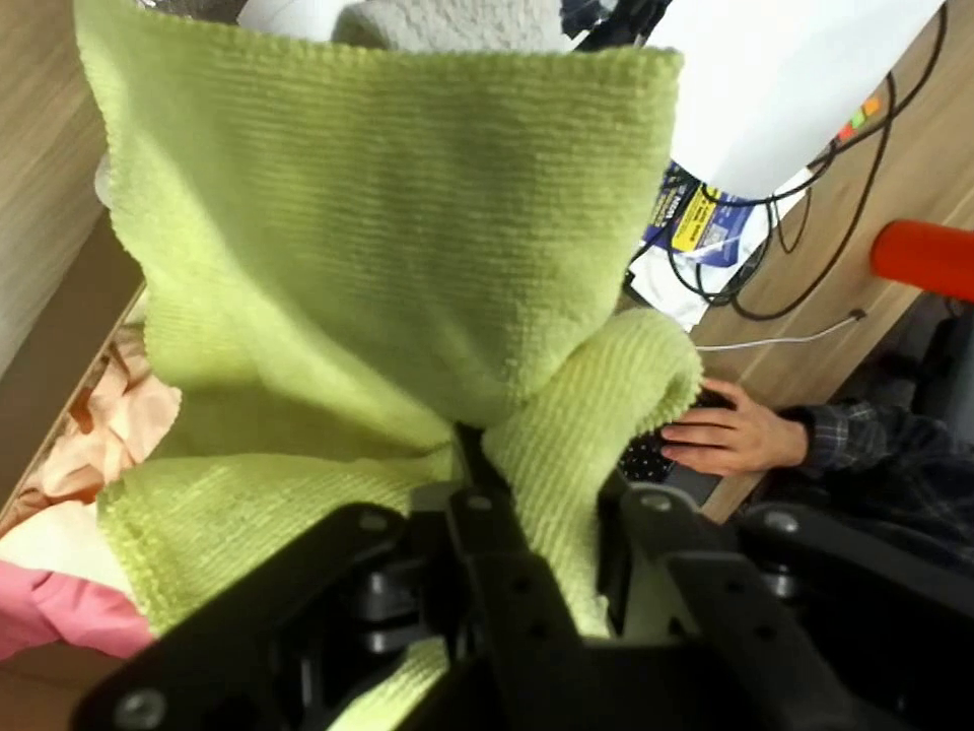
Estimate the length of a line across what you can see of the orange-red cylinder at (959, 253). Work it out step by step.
True span ≈ 7.8 cm
Opposite edges: (949, 297), (966, 230)
Apparent span = √((966 - 949)² + (297 - 230)²) = 69 px
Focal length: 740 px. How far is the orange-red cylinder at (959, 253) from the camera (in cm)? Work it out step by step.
Depth = focal length · true span / apparent span = 740 · 7.8 / 69 = 83.7 cm
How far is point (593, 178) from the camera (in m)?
0.128
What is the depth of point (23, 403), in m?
0.474
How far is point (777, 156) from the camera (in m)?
0.720
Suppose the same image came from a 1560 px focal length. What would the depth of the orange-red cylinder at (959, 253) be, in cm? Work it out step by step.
Depth = focal length · true span / apparent span = 1560 · 7.8 / 69 = 176.3 cm
